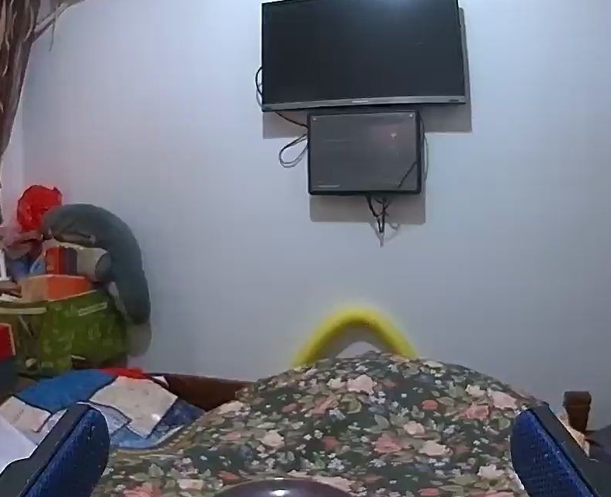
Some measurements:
Prompt: What's the camera's distance to the spot at pixel (113, 374) (m)? Round it.
Response: 1.3

Prompt: What's the camera's distance to the spot at pixel (109, 308) (m)? Round it.
Response: 1.9

Prompt: What's the camera's distance to the spot at pixel (331, 82) (m)? Round it.
Response: 1.6

Prompt: What's the camera's distance to the spot at pixel (558, 71) (m)? Round it.
Response: 1.5

Prompt: What's the camera's distance to the spot at pixel (116, 21) (m)? Round it.
Response: 1.9

Prompt: What's the camera's distance to the spot at pixel (154, 340) (m)? Round it.
Response: 2.0

